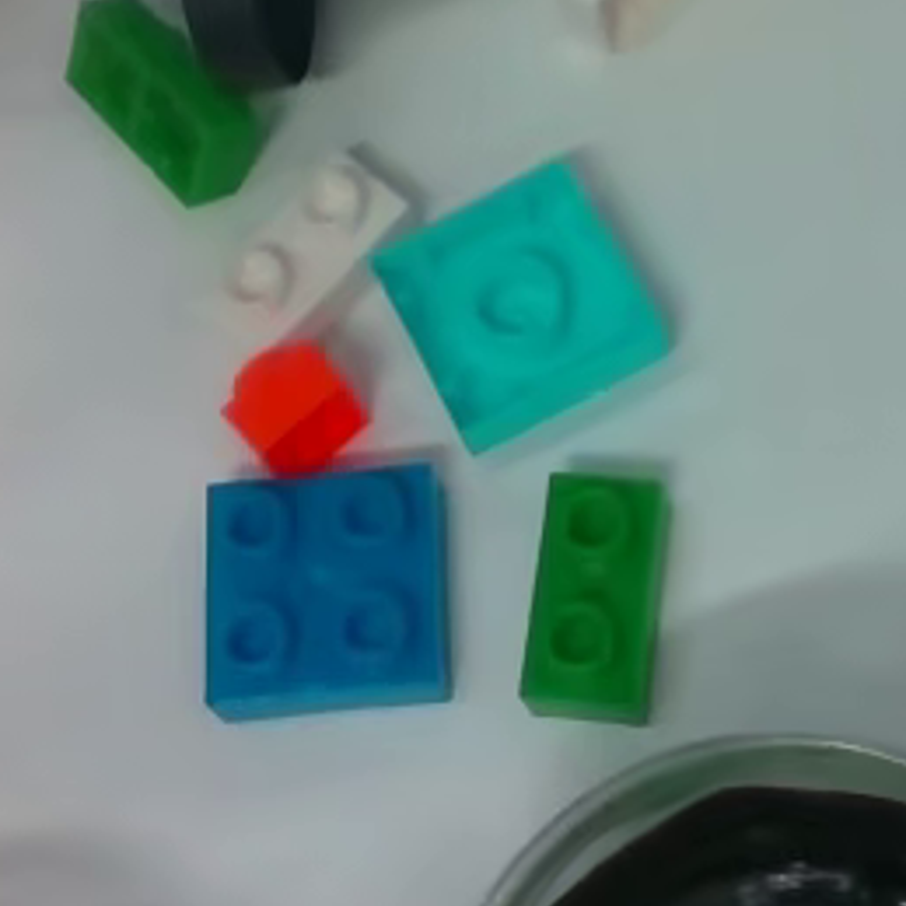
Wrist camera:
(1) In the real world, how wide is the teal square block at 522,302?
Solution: It's about 1.3 in across.
